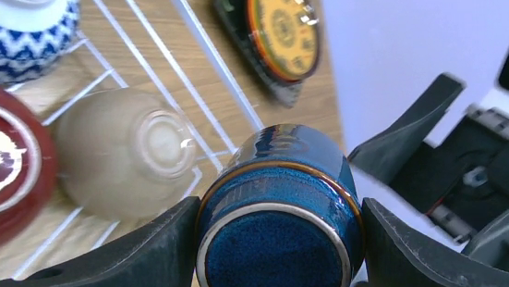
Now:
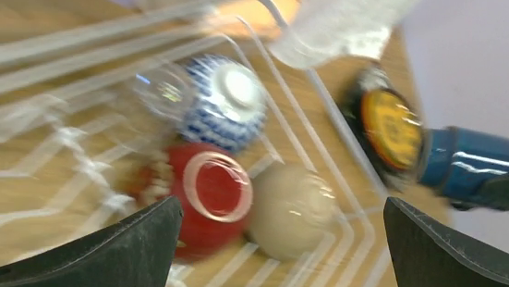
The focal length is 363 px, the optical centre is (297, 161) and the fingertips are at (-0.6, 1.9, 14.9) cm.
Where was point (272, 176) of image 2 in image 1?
[95, 110]
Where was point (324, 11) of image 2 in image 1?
out of view
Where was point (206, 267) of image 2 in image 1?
out of view
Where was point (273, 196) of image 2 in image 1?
[96, 144]
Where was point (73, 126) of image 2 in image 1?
out of view
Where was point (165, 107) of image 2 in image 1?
out of view
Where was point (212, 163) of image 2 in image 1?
out of view
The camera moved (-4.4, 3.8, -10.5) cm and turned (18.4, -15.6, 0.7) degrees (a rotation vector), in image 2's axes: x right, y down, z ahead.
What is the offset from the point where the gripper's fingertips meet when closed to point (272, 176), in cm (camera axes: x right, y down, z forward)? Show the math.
In image 1: (95, 110)
Lens distortion: small
Corrected for the turn = (95, 110) rotated by (-18.4, 15.6, -0.7) degrees = (210, 229)
Shift in x = 210 - 272 = -62 px
Pixels from centre = 210 - 297 = -87 px
Depth = (focal length * move right - pixels from centre * move ahead) / shift = (363 * (-4.4) - (-87) * (-10.5)) / (-62) = (-1597.2 - 913.5) / (-62) = -2510.7 / (-62) = 40.5 cm
Right of the camera = (x - centre x) * depth / focal length = (272 - 297) * 40.5 / 363 = -2.8 cm
Down from the camera = (y - centre y) * depth / focal length = (176 - 161) * 40.5 / 363 = 1.7 cm
Offset = (right, down, depth) - fingertips = (-2.8, 1.7, 40.5) - (-0.6, 1.9, 14.9) = (-2.2, -0.2, 25.6) cm
Would the fingertips close on that exact spot? no
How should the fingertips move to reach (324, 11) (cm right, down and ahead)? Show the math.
In image 1: out of view, so can't triangulate
Depth by eye: about 24.0 cm
Right of the camera = (x - centre x) * depth / focal length = (324 - 297) * 24.0 / 363 = 1.8 cm
Down from the camera = (y - centre y) * depth / focal length = (11 - 161) * 24.0 / 363 = -9.9 cm
Offset = (right, down, depth) - fingertips = (1.8, -9.9, 24.0) - (-0.6, 1.9, 14.9) = (2.4, -11.8, 9.1) cm
Would the fingertips close on that exact spot? no
